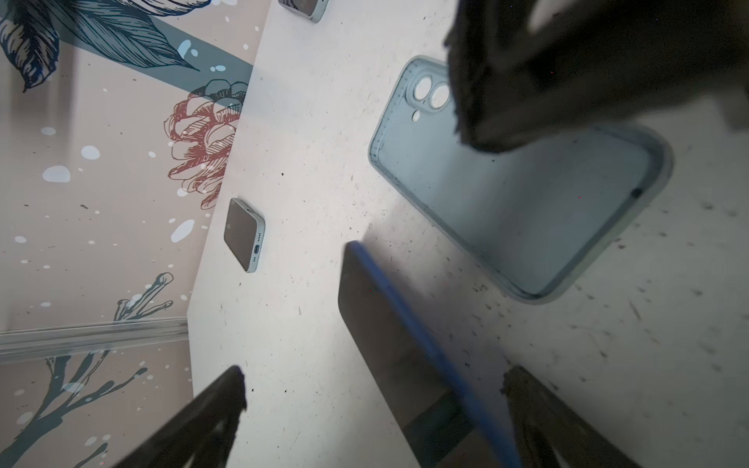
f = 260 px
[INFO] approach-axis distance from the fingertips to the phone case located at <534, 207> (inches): 2
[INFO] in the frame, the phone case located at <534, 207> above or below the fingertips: above
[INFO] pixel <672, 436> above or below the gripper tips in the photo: below
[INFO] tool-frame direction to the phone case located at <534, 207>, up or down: up
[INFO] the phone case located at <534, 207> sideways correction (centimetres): right 8
